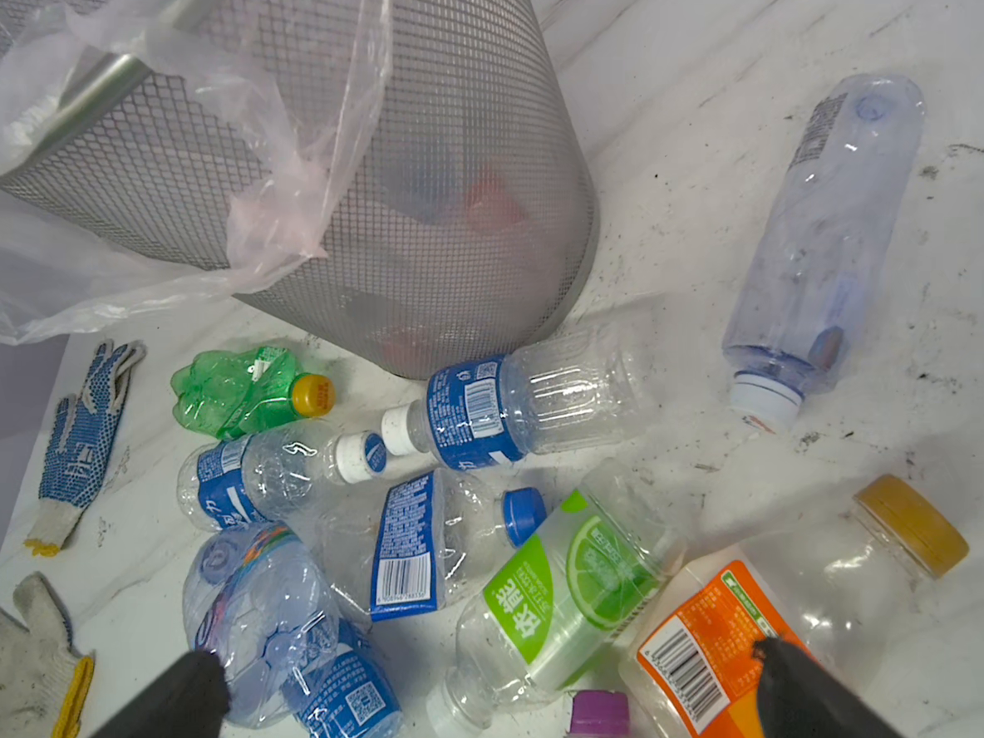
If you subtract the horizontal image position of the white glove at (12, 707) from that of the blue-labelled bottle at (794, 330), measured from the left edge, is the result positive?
Yes.
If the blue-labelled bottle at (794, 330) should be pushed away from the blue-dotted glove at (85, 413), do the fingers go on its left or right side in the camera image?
Left.
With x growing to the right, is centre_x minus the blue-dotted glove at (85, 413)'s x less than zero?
No.
